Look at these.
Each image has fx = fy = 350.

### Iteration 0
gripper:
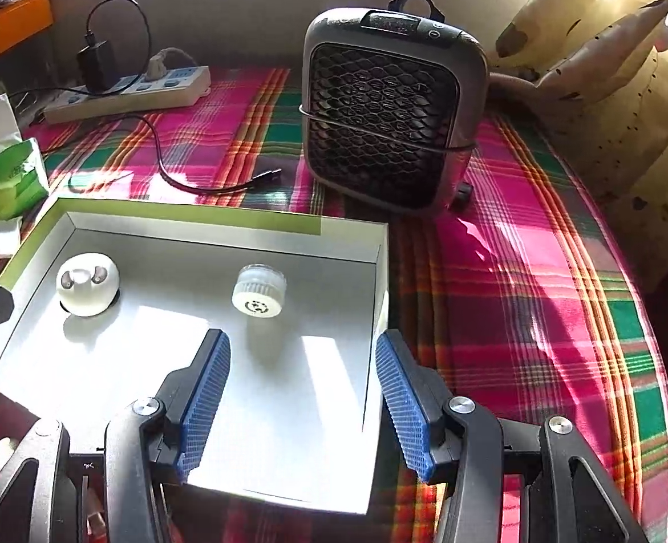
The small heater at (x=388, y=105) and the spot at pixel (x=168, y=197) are 0.176 meters apart.
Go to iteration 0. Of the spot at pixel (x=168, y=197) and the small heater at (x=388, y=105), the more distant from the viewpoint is the spot at pixel (x=168, y=197).

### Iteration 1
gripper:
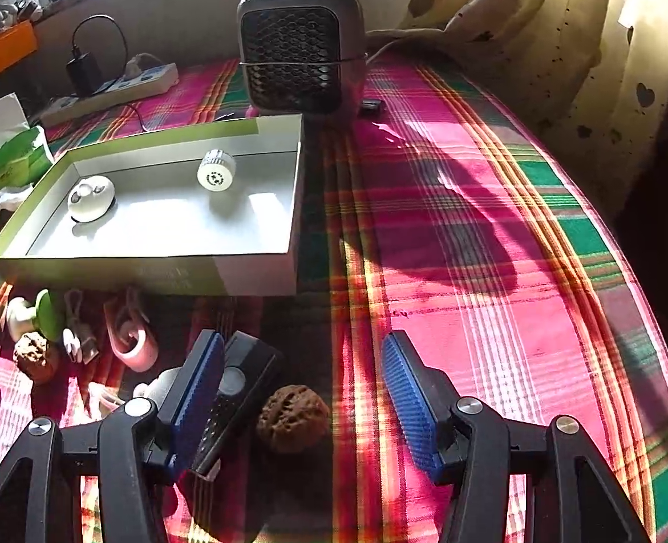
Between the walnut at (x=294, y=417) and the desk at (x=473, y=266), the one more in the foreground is the walnut.

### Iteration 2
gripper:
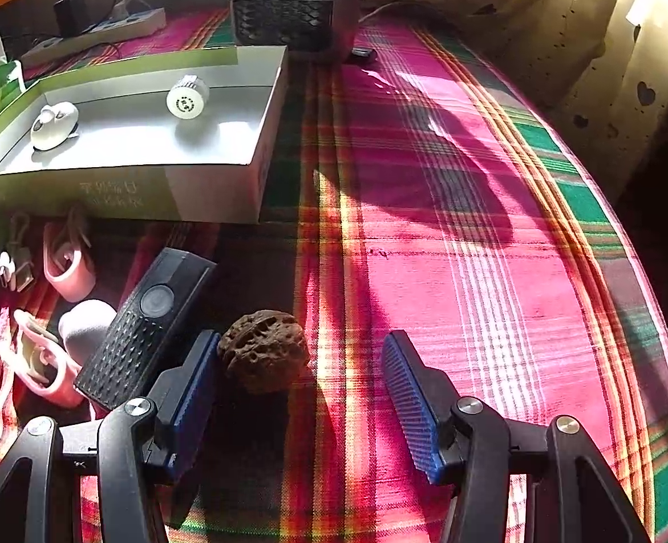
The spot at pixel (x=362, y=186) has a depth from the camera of 0.178 meters.
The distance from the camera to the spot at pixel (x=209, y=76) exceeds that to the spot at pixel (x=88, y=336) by 0.125 meters.
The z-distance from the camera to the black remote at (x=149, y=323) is 0.103 meters.
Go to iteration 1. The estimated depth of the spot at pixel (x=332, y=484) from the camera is 0.128 meters.
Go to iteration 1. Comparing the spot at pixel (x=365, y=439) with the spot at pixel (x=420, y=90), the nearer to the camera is the spot at pixel (x=365, y=439).
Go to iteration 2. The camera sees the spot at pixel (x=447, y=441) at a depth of 0.072 meters.
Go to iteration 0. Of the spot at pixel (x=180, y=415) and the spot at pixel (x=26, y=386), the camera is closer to the spot at pixel (x=180, y=415).
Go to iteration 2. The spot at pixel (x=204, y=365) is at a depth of 0.094 meters.
